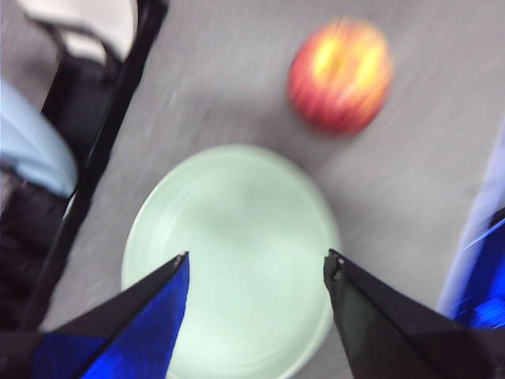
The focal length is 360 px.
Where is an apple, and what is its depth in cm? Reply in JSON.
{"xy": [341, 73], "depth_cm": 23.6}
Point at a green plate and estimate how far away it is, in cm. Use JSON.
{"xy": [253, 223], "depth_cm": 32.1}
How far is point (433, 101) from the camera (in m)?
0.274
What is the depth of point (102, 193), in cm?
40.4
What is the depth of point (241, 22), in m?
0.356
